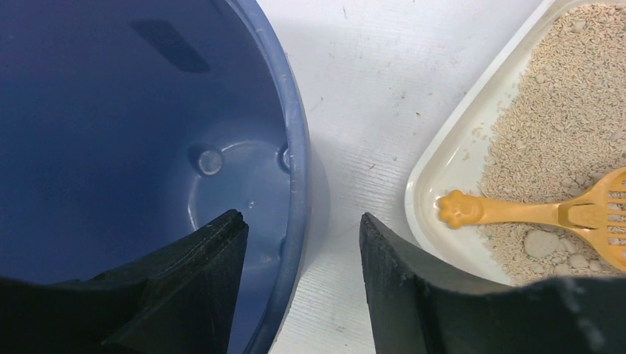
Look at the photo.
1. Estimate the camera's range to the bucket located at column 111, row 110. (Unit: cm)
26.0 centimeters.
2. Estimate the camera's range to pixel column 406, row 145. (Unit: cm)
36.8 centimeters.
3. Estimate the camera's range to pixel column 119, row 114. (Unit: cm)
27.0 centimeters.
4. Estimate the camera's range to pixel column 504, row 218. (Unit: cm)
31.2 centimeters.
5. Estimate the camera's range to pixel column 46, row 243. (Unit: cm)
22.7 centimeters.
6. Estimate the camera's range to pixel column 454, row 63. (Unit: cm)
36.7 centimeters.
7. Check whether pixel column 466, row 104 lies at a greater depth than pixel column 198, row 303.
Yes.
